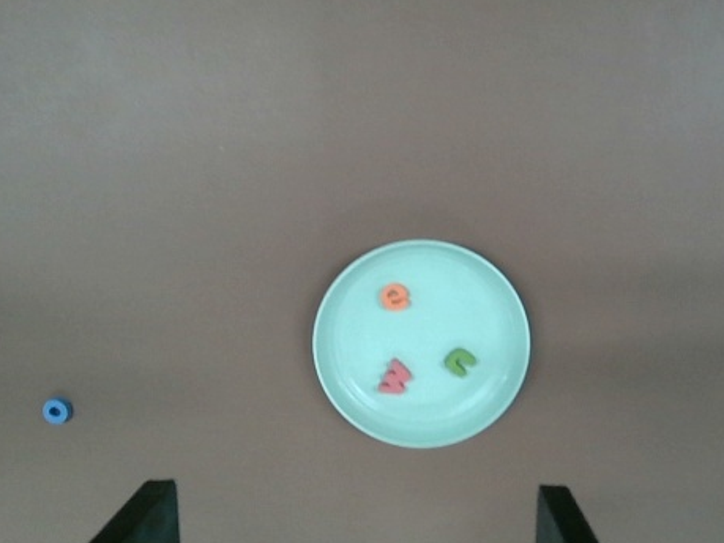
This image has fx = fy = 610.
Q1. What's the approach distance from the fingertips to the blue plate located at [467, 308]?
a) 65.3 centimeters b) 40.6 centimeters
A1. b)

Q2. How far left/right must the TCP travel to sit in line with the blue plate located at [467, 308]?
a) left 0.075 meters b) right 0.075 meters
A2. b)

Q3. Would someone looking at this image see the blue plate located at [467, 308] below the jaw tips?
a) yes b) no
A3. b)

